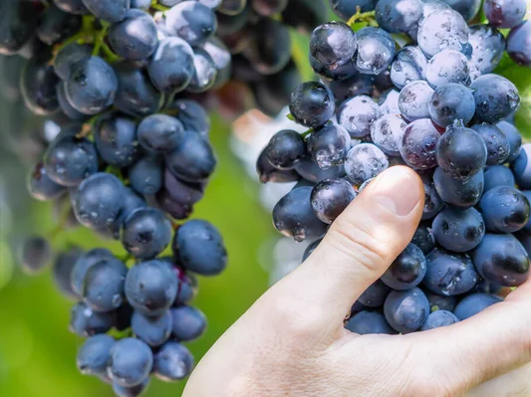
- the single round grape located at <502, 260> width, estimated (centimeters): 1.7
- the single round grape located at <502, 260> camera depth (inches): 14.1
